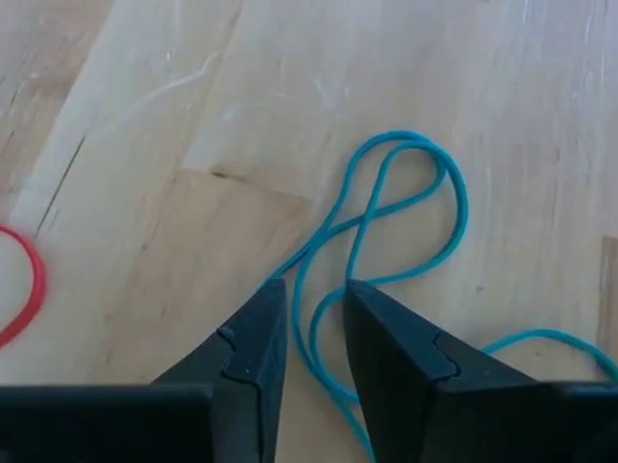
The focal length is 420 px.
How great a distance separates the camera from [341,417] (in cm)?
11.2

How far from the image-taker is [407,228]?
12.9cm

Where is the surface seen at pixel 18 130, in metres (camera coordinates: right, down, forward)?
(-0.096, -0.033, 0.131)

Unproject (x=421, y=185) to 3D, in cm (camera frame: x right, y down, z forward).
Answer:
(3.5, -1.4, 13.3)

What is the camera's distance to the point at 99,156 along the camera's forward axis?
0.13 meters

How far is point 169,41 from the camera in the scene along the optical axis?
14.4 centimetres

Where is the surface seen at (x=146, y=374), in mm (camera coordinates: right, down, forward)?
(-45, 39, 112)

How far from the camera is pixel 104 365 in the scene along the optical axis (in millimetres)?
112

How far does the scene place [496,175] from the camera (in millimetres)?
136

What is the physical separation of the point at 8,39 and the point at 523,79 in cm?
18.1

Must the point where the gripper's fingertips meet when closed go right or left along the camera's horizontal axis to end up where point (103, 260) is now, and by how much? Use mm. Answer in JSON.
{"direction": "left", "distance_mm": 64}

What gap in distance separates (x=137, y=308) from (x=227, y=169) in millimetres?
50

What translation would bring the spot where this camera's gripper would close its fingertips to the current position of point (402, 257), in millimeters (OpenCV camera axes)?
(24, -10, 17)

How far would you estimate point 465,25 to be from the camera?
153mm

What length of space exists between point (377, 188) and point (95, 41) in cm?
11.1

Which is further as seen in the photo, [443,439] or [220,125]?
[220,125]

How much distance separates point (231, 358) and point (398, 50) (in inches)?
4.95

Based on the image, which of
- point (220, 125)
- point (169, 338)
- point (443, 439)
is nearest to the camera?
point (443, 439)

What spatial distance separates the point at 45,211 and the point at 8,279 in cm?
2.3

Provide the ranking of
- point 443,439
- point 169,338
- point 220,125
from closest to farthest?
1. point 443,439
2. point 169,338
3. point 220,125

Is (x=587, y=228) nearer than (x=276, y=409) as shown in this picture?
No

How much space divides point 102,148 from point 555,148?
14.6 centimetres

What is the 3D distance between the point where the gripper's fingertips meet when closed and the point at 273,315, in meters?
0.03

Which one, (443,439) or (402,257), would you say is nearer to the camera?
(443,439)

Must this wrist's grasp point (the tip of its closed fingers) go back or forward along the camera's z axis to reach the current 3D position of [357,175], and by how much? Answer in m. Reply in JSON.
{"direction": "forward", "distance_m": 0.024}

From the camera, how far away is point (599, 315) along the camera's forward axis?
0.410 ft

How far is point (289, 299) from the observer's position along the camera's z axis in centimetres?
12.1
